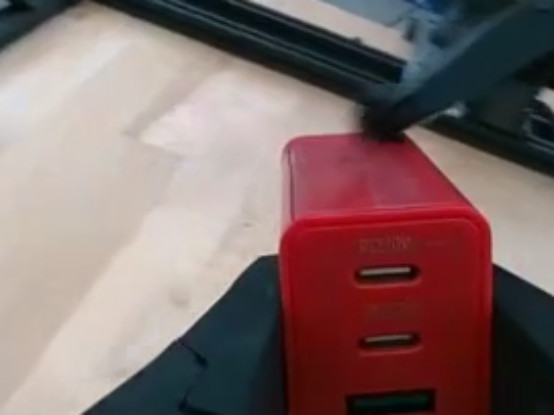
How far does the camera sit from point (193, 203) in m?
0.401

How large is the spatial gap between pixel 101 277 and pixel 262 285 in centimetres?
26.4

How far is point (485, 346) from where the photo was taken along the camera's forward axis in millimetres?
88

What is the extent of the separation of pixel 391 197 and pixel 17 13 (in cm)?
46.5

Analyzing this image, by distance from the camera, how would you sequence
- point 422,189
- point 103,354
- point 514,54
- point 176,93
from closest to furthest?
point 422,189 < point 514,54 < point 103,354 < point 176,93

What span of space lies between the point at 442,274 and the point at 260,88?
0.446 meters

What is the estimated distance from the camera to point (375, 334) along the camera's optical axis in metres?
0.088

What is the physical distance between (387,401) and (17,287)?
0.272 meters

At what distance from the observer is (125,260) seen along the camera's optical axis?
354 mm

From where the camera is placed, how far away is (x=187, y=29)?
0.549 metres

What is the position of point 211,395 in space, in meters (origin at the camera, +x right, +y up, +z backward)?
(-0.006, -0.018, -0.065)

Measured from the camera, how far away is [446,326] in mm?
88

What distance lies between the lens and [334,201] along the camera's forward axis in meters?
0.090

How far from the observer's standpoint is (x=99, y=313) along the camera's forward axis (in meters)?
0.325

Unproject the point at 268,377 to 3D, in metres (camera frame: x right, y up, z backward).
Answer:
(-0.001, -0.020, -0.078)

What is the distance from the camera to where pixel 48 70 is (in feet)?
1.520

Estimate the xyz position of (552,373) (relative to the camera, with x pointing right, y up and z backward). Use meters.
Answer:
(0.030, -0.018, -0.072)

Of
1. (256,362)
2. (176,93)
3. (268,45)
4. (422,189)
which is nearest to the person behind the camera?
(256,362)

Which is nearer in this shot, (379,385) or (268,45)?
(379,385)

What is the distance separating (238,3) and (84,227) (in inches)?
11.84

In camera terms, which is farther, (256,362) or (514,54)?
(514,54)

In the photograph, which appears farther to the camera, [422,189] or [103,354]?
[103,354]

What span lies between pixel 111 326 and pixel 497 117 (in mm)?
356
